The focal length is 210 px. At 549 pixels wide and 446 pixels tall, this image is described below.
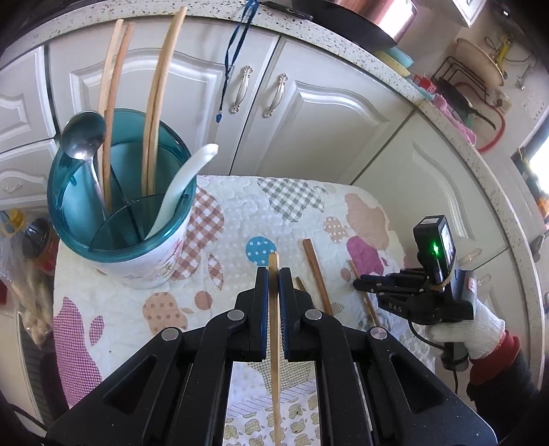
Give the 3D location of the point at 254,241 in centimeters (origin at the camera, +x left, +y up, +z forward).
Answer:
(2.3, -2.2, 27.4)

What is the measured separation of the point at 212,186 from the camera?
297mm

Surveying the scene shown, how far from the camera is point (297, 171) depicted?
0.613 meters

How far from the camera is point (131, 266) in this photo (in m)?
0.114

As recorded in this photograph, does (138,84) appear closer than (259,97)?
Yes

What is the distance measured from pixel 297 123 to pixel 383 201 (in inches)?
14.88

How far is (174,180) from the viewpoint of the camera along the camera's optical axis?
0.132m

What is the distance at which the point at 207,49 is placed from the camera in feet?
0.827

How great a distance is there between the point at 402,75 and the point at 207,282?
2.486 feet

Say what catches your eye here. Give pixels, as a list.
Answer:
- teal-rimmed holder (117,206)

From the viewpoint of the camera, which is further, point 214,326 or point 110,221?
point 110,221

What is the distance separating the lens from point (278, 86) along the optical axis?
35.3cm

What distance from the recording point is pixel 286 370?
197 mm

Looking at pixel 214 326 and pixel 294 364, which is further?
pixel 294 364

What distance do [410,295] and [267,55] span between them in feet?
1.404

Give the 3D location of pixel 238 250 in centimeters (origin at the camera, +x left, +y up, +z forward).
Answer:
(4.1, -3.3, 26.0)

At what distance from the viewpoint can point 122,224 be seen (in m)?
0.137

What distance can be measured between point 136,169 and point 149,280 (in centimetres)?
10.2
